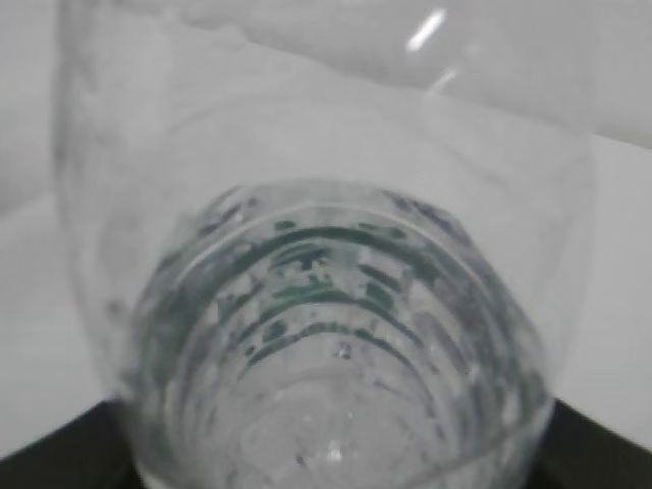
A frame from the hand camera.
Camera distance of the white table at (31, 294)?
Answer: It's roughly 0.237 metres from the lens.
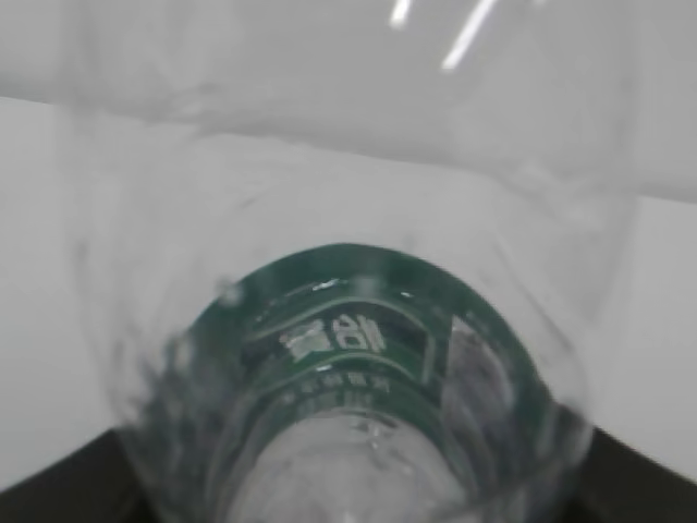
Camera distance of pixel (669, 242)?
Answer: It's roughly 0.330 metres from the lens.
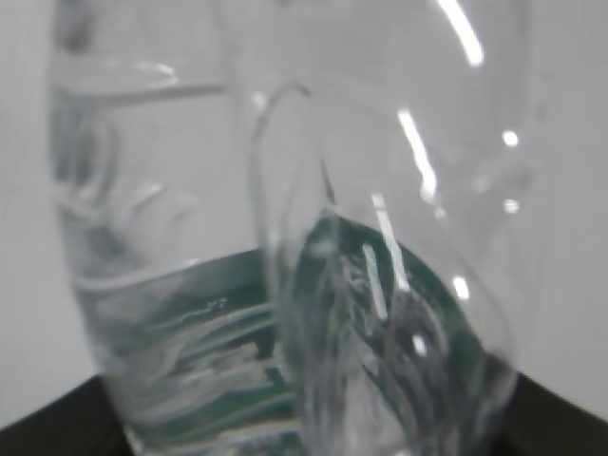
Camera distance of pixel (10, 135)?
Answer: It's roughly 0.267 metres from the lens.
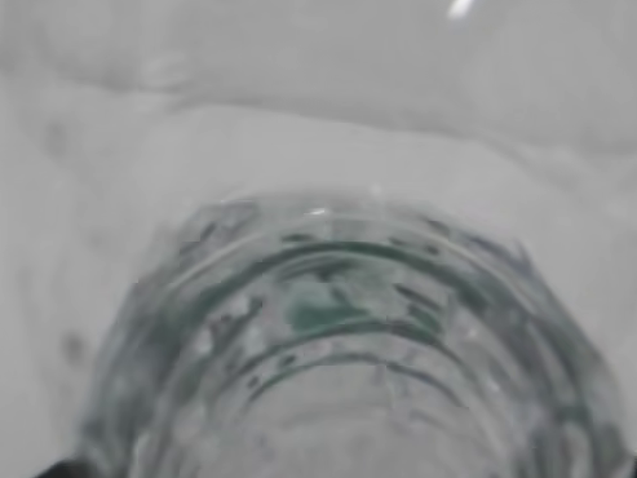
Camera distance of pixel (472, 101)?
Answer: It's roughly 0.389 metres from the lens.
